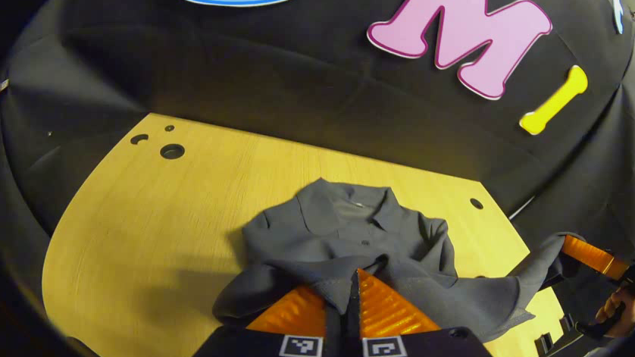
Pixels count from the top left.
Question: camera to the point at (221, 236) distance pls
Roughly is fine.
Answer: 340 millimeters

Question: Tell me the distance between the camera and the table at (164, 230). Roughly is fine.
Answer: 311 millimeters

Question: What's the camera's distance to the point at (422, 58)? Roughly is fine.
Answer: 367 millimeters

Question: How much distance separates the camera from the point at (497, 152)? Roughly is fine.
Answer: 581 millimeters

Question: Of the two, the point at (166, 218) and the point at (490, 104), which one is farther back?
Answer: The point at (490, 104)

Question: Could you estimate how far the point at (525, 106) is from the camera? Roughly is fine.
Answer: 428 millimeters

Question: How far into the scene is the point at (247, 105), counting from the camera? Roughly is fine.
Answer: 489 millimeters

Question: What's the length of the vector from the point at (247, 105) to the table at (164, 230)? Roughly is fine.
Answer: 331 millimeters

